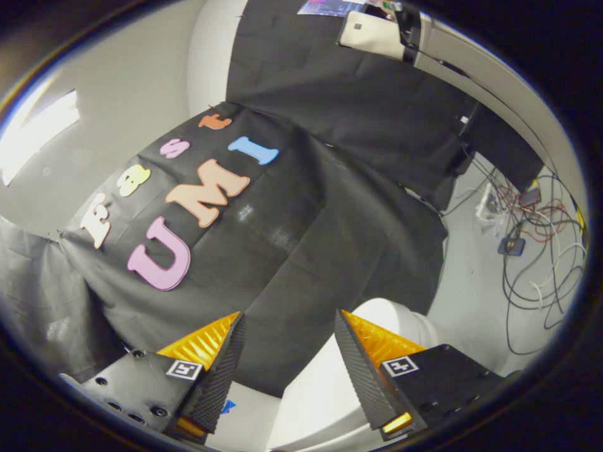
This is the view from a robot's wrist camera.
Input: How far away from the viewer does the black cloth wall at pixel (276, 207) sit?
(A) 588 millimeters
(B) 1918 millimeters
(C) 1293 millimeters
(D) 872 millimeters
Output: (D) 872 millimeters
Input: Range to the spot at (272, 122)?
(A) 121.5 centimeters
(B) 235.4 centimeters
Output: (A) 121.5 centimeters
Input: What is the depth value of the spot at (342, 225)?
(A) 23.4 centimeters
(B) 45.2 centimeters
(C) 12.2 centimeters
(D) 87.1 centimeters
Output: (D) 87.1 centimeters
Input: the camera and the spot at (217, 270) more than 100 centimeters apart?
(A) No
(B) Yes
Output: (A) No
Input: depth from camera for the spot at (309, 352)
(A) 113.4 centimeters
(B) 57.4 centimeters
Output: (B) 57.4 centimeters
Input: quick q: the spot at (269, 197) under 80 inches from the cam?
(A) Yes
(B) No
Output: (A) Yes
